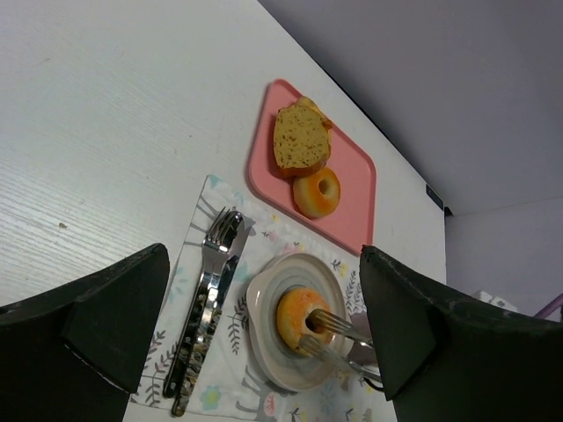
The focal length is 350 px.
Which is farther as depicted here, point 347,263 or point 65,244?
point 347,263

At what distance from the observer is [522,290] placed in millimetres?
820

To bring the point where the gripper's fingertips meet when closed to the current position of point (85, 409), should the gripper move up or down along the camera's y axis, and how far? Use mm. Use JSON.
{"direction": "down", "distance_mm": 32}

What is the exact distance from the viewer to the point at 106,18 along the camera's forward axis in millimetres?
396

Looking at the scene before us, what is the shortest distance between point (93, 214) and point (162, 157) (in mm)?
105

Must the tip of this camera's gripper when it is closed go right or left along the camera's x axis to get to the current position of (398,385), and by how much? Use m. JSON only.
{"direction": "right", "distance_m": 0.043}

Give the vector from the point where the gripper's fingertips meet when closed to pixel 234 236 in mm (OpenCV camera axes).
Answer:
(-44, 11, 276)

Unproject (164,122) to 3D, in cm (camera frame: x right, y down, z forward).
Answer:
(-13.4, -11.2, 41.9)

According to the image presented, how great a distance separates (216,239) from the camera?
1.359 ft

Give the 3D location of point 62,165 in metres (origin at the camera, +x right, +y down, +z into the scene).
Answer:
(-0.205, -0.047, 0.331)

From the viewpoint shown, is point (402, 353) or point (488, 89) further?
point (488, 89)

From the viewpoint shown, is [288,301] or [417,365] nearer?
[417,365]

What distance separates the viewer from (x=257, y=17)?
58.9 cm

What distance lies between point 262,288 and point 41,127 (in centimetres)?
30.2

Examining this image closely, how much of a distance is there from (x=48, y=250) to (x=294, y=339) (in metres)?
0.294

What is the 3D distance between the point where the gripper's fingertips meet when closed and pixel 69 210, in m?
0.261

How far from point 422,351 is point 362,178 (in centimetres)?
64.2

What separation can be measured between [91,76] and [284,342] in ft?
1.291

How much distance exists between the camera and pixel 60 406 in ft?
0.254

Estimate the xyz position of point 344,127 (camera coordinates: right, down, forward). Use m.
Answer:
(0.142, -0.176, 0.703)

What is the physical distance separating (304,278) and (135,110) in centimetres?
31.9

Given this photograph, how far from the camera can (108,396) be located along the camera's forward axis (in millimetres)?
96

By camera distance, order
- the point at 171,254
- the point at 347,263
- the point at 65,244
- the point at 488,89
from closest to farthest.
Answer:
the point at 65,244 → the point at 171,254 → the point at 347,263 → the point at 488,89

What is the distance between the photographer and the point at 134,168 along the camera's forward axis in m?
0.380

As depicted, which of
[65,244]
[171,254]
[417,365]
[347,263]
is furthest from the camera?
[347,263]

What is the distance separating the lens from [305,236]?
54.8 cm

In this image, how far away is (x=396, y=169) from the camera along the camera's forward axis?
83.3 centimetres
